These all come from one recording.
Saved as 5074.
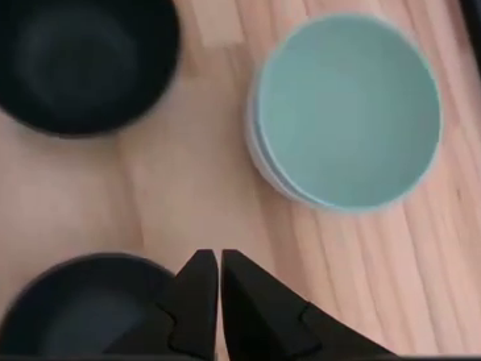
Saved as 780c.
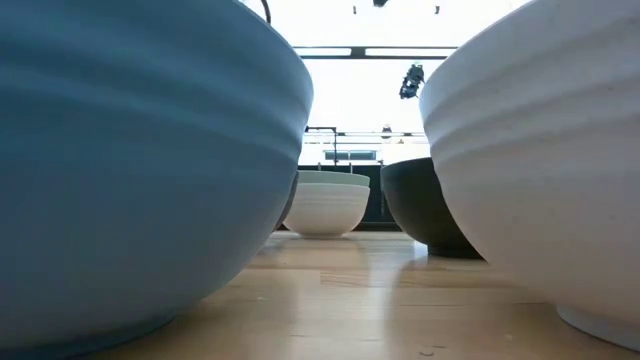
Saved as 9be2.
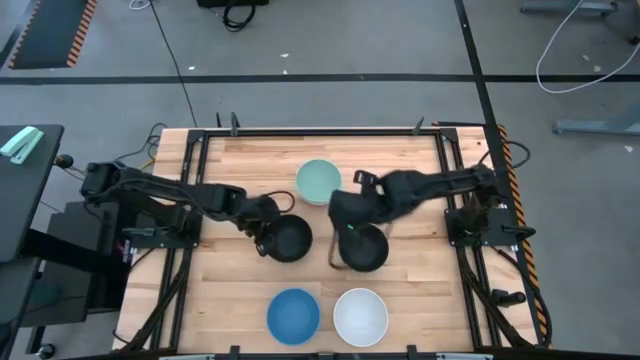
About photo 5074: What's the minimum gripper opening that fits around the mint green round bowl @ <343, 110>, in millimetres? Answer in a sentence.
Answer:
The estimated width of the mint green round bowl @ <343, 110> is 154 millimetres.
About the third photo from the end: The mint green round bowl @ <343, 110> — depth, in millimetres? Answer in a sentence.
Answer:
The camera is separated from the mint green round bowl @ <343, 110> by 380 millimetres.
